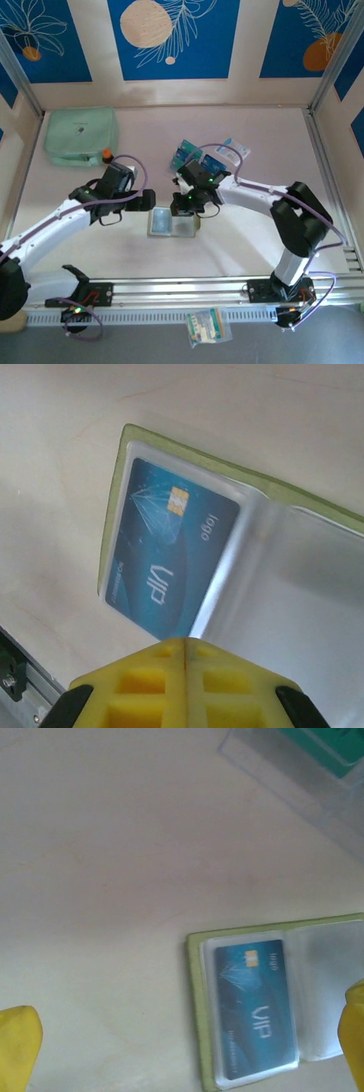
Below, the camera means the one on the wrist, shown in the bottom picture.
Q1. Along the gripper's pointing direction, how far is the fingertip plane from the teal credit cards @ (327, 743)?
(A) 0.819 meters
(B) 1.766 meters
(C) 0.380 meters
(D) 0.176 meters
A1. (D) 0.176 meters

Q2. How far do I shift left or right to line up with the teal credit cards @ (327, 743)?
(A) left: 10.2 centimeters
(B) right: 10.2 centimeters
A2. (B) right: 10.2 centimeters

